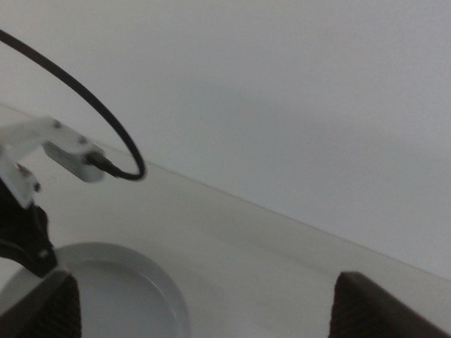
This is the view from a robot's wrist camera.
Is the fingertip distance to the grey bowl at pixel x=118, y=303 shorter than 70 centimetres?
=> yes
